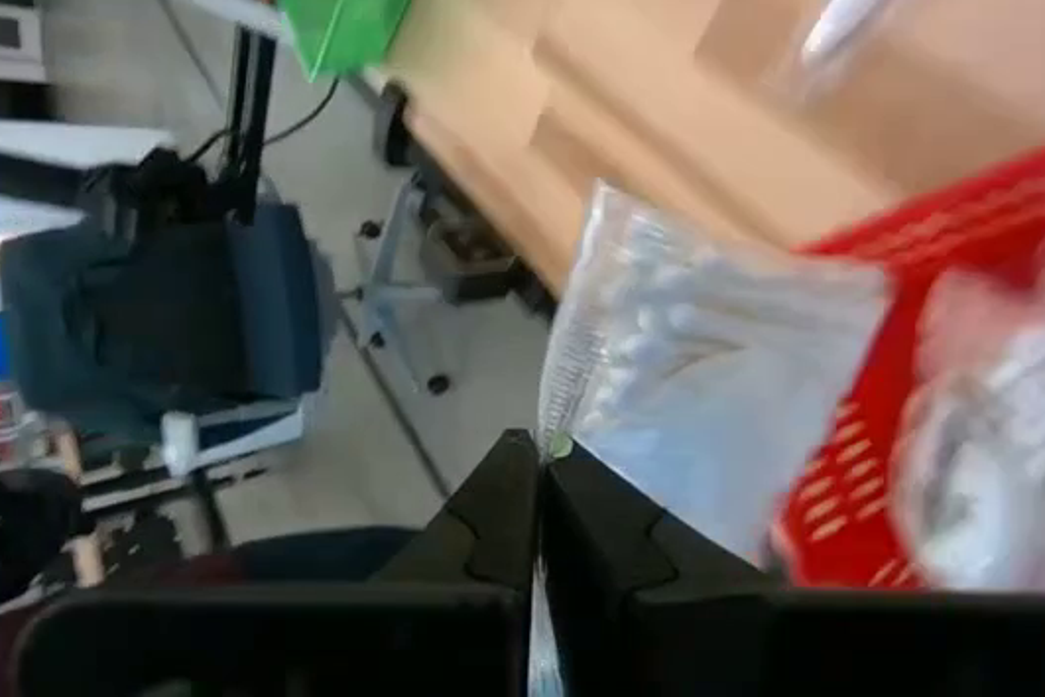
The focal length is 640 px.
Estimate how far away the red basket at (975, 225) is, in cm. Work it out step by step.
Physical span ≈ 13.1 cm
Edge pixels: (790, 571), (981, 176)
Span in the image = √((981 − 790)² + (571 − 176)²) = 439 px
Depth = focal length × physical span ÷ span in the image = 640 × 13.1 ÷ 439 = 19.1 cm
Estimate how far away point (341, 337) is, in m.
2.612
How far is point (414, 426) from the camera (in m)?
2.216
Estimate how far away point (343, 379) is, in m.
2.647
